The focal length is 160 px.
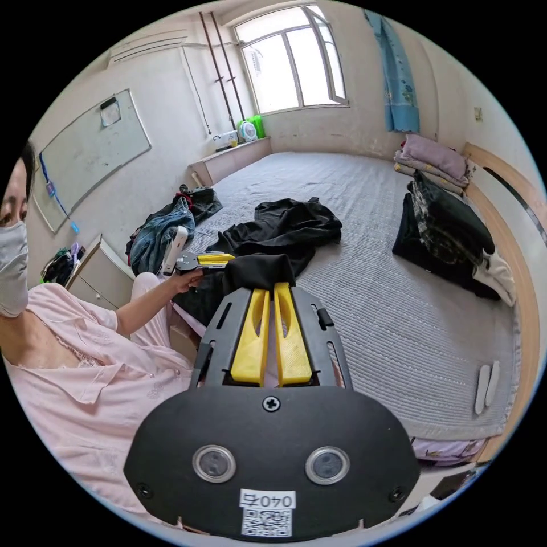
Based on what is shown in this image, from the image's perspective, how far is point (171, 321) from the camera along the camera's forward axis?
718mm

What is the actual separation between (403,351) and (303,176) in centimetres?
140.7

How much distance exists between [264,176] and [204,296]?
4.454 ft

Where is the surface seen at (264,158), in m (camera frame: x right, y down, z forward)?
(-0.119, -1.779, 1.936)

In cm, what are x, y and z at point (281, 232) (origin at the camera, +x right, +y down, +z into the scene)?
(3.9, -21.3, 70.4)

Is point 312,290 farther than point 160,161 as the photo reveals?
No

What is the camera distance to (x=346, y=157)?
1.49 meters

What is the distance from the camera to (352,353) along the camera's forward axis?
364 mm

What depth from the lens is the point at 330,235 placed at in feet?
1.96

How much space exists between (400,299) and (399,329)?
103 millimetres

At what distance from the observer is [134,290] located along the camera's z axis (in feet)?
1.83

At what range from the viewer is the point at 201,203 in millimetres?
1012

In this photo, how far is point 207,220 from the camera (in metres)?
0.98

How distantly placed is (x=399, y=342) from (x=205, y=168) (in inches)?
91.26

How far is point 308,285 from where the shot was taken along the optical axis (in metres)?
0.52

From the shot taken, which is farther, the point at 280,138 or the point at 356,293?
the point at 280,138

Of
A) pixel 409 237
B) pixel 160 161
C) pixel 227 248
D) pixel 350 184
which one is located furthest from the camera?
pixel 160 161

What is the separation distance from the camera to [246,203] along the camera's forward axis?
3.376 feet

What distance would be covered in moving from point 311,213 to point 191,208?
82.2 cm

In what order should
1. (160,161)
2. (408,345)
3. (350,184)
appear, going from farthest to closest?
(160,161), (350,184), (408,345)

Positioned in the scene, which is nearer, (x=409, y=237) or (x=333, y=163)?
(x=409, y=237)

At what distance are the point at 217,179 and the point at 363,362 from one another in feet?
7.42

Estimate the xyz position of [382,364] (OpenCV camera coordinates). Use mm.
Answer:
(288, 225, 324)
